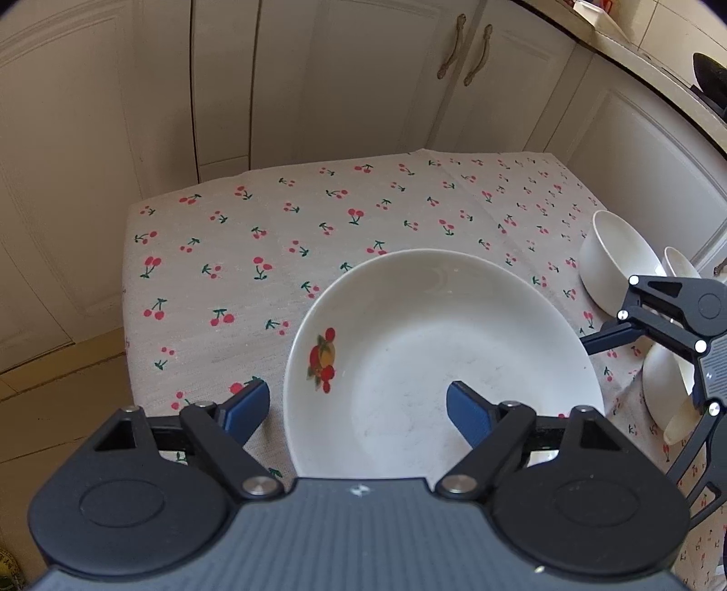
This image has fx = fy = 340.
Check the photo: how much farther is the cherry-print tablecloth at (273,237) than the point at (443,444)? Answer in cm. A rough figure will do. 5 cm
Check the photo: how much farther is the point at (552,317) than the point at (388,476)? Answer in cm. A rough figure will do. 4 cm
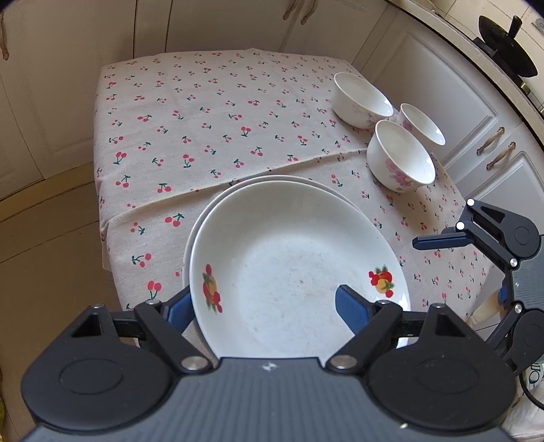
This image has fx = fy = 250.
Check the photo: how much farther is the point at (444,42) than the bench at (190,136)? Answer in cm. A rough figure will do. 25 cm
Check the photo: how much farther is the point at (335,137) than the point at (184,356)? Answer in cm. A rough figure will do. 27 cm
